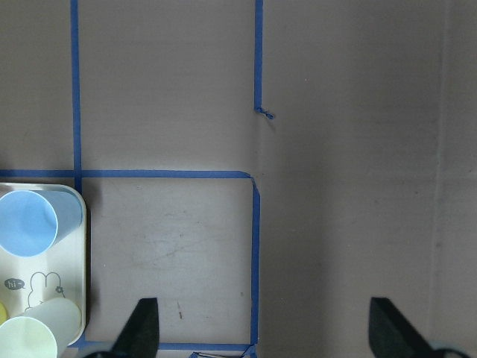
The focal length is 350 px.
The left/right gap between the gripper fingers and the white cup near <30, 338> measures 11.2 inches left.
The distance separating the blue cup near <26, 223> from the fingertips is 15.4 inches.
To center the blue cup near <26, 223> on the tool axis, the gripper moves 11.1 inches left and 1.1 inches down.
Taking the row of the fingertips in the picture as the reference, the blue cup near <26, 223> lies above it.
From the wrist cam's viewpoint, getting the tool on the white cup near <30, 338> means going down.
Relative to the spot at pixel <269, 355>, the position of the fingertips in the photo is higher.
